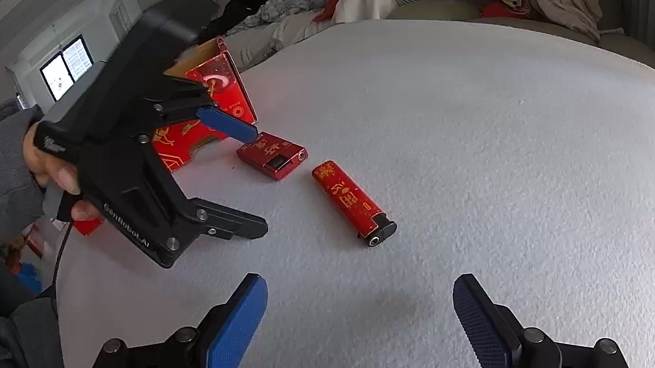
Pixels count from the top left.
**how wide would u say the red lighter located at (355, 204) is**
0.7 in

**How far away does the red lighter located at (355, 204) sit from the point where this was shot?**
6.3 in

